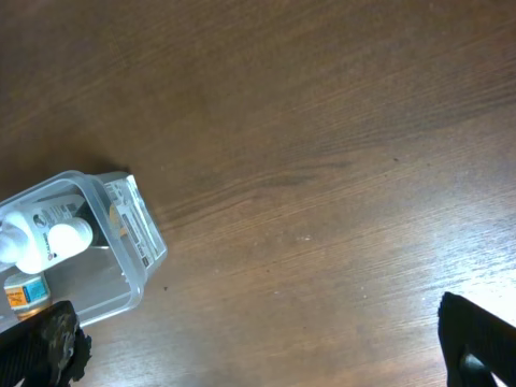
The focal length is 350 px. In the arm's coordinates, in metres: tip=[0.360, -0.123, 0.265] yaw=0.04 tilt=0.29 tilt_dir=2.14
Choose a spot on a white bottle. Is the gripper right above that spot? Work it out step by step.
White bottle: at (18, 245)
Going straight down, the gripper lands at: (286, 179)
Gap right in the image ≈ -0.224 m
Gap up in the image ≈ -0.048 m
Image right, in the arm's axes = (cos(yaw), sin(yaw)) = (cos(0.04), sin(0.04)) = (0.999, 0.040)
Image up, in the arm's axes = (-sin(yaw), cos(yaw)) = (-0.040, 0.999)
Move = gap right · image right + gap up · image up = -0.224 · (0.999, 0.040) + (-0.048) · (-0.040, 0.999) = (-0.222, -0.057) m
New position = tip + move = (0.360, -0.123) + (-0.222, -0.057) = (0.138, -0.180) m
Length of the move = √((-0.222)² + (-0.057)²) = 0.229 m
Lined up (within 0.02 m)? 0.229 ≥ 0.02, so no
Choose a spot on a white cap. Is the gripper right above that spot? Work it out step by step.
White cap: at (71, 234)
Going straight down, the gripper lands at: (286, 179)
Gap right in the image ≈ -0.170 m
Gap up in the image ≈ -0.034 m
Image right, in the arm's axes = (cos(yaw), sin(yaw)) = (cos(0.04), sin(0.04)) = (0.999, 0.040)
Image up, in the arm's axes = (-sin(yaw), cos(yaw)) = (-0.040, 0.999)
Move = gap right · image right + gap up · image up = -0.170 · (0.999, 0.040) + (-0.034) · (-0.040, 0.999) = (-0.168, -0.041) m
New position = tip + move = (0.360, -0.123) + (-0.168, -0.041) = (0.192, -0.164) m
Length of the move = √((-0.168)² + (-0.041)²) = 0.173 m
Lined up (within 0.02 m)? 0.173 ≥ 0.02, so no
